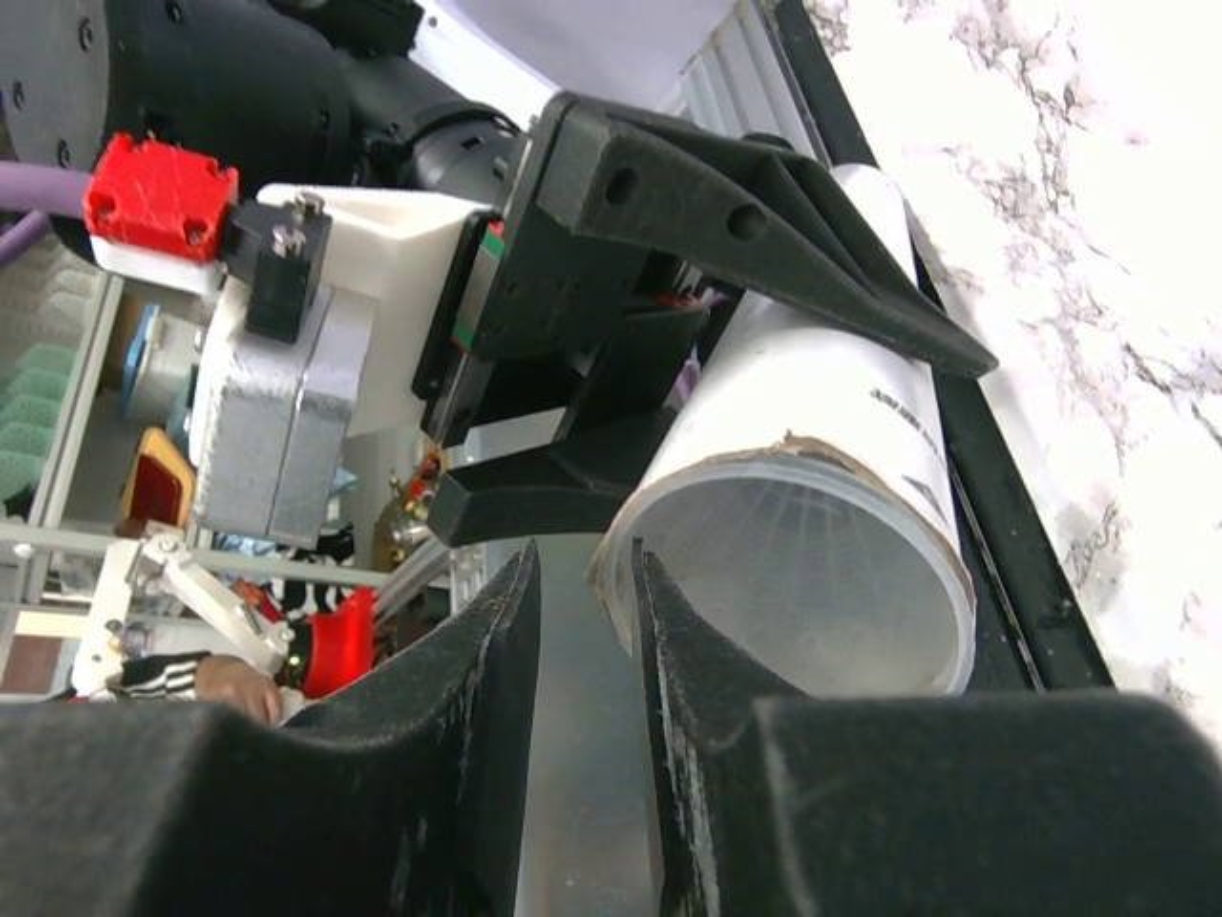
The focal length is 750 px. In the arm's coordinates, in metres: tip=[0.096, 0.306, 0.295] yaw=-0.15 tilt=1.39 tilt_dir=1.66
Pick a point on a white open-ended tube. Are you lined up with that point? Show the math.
White open-ended tube: pixel (791, 501)
Where the gripper would land, going straight down: (1141, 667)
Offset right in the picture ≈ 0.024 m (as if seen from straight overhead; perspective puts the point's pixel left of the landing spot)
Offset up in the picture ≈ 0.013 m
Picture right, in the arm's axes = (cos(yaw), sin(yaw)) = (cos(-0.15), sin(-0.15)) = (0.989, -0.149)
Picture up, in the arm's axes = (-sin(yaw), cos(yaw)) = (0.149, 0.989)
Move = offset right × picture right + offset up × picture up = 0.024 × (0.989, -0.149) + 0.013 × (0.149, 0.989) = (0.026, 0.009) m
Target = tip + move = (0.096, 0.306) + (0.026, 0.009) = (0.122, 0.315) m
Distance to move = √(0.026² + 0.009²) = 0.028 m
Lined up (within 0.02 m)? 0.028 ≥ 0.02, so no
